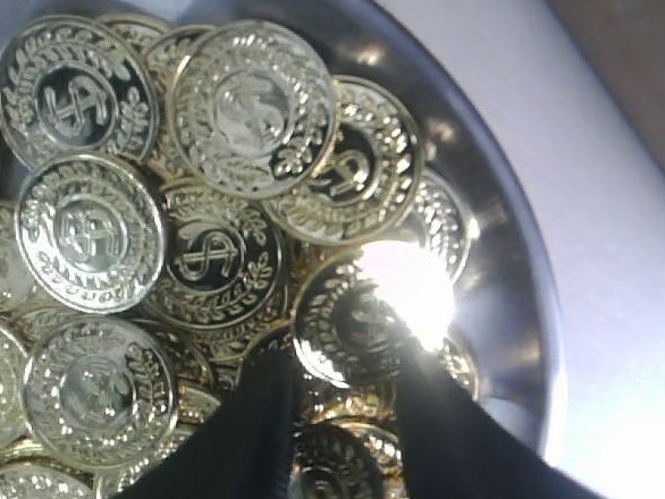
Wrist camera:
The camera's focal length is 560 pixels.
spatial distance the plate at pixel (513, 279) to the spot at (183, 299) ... 2.6 inches
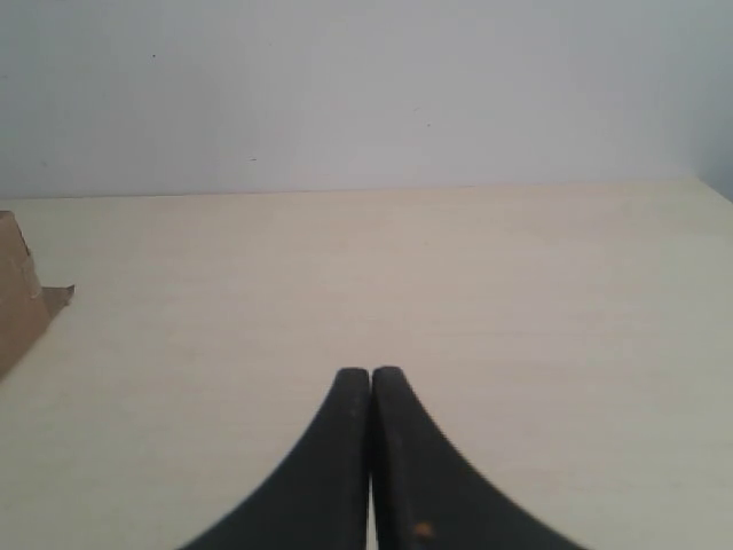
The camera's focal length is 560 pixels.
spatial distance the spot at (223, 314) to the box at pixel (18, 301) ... 5.9 inches
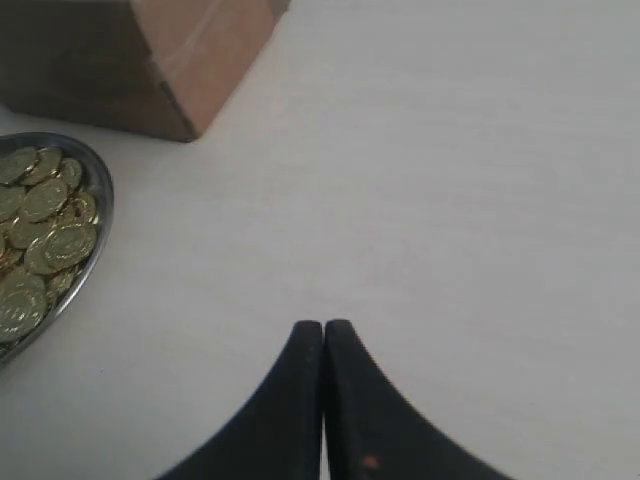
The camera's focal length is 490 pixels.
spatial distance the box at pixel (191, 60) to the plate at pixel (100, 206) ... 4.3 inches
